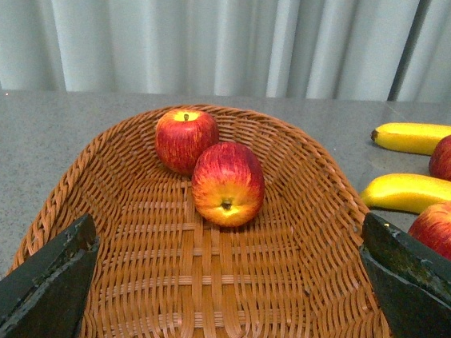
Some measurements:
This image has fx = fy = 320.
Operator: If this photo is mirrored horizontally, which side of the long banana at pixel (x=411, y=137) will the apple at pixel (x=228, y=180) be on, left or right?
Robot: right
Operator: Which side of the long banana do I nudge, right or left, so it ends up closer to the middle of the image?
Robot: right
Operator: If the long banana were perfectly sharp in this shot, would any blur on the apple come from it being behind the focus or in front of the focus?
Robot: in front of the focus
